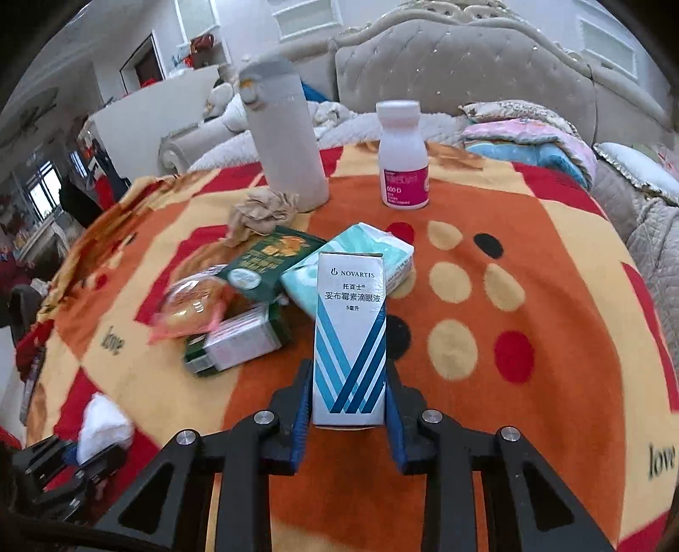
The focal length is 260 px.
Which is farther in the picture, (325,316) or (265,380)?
(265,380)

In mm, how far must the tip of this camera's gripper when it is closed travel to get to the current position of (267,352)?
55

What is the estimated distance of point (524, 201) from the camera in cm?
22.7

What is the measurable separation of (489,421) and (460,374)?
3.2 centimetres

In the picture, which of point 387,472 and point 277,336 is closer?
point 387,472

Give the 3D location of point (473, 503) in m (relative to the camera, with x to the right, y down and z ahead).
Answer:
(0.030, 0.046, 0.040)

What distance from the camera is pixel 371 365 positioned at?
98 millimetres

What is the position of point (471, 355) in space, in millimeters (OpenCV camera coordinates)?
(75, 31, 136)

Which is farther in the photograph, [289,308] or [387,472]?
[289,308]

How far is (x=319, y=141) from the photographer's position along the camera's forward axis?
3.031ft

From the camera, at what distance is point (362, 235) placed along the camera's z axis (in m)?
0.183

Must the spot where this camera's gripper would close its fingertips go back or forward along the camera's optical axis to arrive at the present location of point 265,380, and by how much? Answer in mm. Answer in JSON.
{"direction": "forward", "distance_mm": 22}

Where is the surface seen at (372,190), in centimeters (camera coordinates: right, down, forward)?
(3.5, -12.4, 27.5)

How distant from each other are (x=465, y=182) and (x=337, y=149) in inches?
9.33

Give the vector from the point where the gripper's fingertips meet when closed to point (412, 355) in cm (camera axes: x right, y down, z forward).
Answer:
(4.0, -0.5, 1.6)

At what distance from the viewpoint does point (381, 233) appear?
0.597 ft

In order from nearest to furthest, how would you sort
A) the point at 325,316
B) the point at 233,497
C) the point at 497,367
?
the point at 233,497 < the point at 325,316 < the point at 497,367

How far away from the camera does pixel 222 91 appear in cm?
129.5

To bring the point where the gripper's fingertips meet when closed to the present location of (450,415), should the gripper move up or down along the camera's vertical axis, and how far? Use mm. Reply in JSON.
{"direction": "down", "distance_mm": 22}

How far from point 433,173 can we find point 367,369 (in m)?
0.284

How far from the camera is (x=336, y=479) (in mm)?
108

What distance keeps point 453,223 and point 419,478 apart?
0.666ft

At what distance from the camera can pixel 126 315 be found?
0.738 feet

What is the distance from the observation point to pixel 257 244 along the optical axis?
0.661 ft

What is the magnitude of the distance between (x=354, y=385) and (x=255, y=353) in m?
0.084

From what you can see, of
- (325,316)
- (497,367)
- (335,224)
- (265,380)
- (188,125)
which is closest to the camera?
(325,316)

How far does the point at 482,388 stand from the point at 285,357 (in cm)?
11.8
